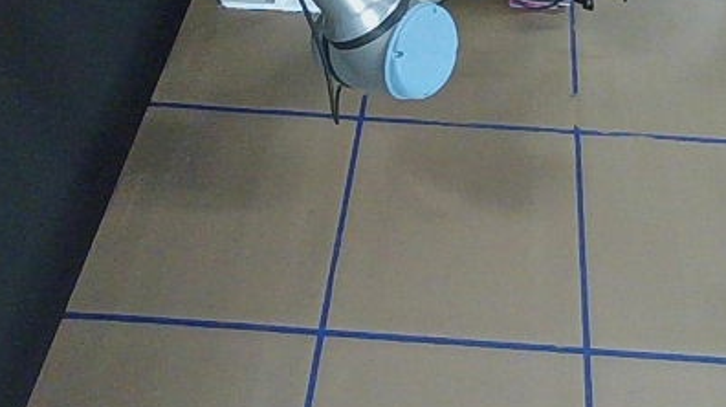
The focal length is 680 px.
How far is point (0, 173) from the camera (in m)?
0.99
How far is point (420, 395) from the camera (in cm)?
97.1
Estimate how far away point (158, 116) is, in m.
1.26
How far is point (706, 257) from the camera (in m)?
1.10
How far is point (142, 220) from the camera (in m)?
1.13
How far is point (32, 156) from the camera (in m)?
1.07
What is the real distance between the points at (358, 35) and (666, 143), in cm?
68.9
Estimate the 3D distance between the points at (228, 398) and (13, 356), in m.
0.39
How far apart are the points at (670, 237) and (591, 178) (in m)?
0.16
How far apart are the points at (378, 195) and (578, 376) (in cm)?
43.7
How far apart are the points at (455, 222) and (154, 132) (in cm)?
57.5
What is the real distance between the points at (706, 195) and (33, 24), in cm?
111.1
